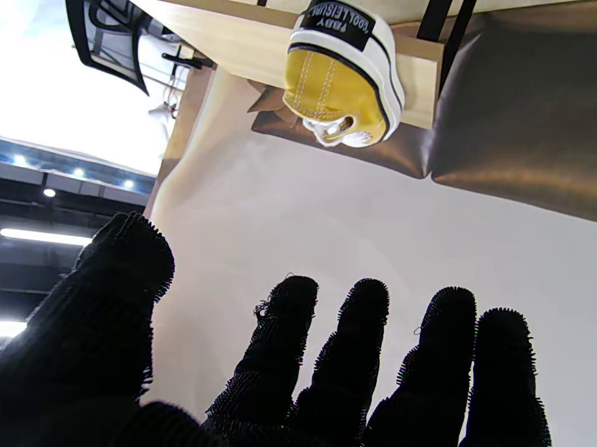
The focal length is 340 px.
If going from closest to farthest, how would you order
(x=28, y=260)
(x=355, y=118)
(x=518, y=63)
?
(x=355, y=118), (x=518, y=63), (x=28, y=260)

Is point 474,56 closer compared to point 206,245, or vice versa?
point 474,56

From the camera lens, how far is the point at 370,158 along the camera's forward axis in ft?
1.685

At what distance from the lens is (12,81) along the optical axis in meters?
2.448

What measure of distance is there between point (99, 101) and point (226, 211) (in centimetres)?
241.6

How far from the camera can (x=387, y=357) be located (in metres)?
0.430

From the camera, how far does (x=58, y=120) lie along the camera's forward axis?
8.323 ft

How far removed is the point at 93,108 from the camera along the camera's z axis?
100.72 inches

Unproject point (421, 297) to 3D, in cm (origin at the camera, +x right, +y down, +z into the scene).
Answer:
(15.3, 9.3, 41.6)

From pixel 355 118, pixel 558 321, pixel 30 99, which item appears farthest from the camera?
pixel 30 99

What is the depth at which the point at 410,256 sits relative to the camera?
437 millimetres

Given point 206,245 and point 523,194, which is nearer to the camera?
point 523,194

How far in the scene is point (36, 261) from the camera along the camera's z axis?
3162mm

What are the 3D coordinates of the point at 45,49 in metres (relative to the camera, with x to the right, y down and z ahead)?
(-1.749, -1.202, 2.447)

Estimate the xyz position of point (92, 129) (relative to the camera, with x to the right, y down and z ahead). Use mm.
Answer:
(-1519, -692, 2588)

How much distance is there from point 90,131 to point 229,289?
8.270ft

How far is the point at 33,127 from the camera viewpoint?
2519 millimetres

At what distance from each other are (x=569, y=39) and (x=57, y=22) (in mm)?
3076

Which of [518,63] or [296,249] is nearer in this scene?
[518,63]

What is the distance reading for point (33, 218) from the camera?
3607 mm

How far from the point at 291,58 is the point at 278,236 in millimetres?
414

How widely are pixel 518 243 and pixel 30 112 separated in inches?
123.27

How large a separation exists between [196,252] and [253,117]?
311 millimetres
